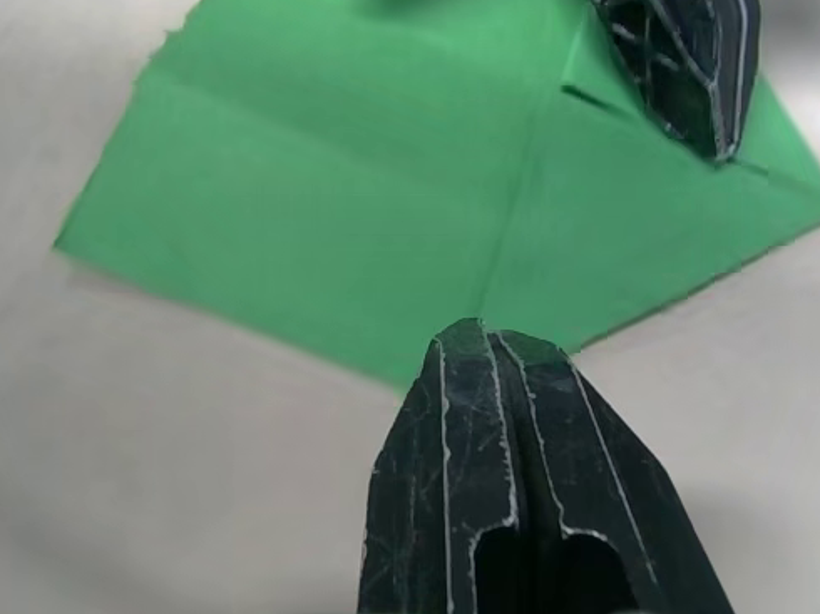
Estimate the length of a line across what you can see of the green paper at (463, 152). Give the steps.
Real size ~ 12.7 cm
Edge pixels: (192, 14), (710, 279)
Apparent size = sqrt((710 - 192)**2 + (279 - 14)**2) = 582 px
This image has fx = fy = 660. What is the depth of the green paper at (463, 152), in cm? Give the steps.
Depth = focal length * real size / apparent size = 660 * 12.7 / 582 = 14.4 cm
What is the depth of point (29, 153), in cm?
13.0
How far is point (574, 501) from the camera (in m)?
0.061
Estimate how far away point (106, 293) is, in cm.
12.4
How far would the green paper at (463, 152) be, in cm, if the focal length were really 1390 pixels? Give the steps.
Depth = focal length * real size / apparent size = 1390 * 12.7 / 582 = 30.3 cm
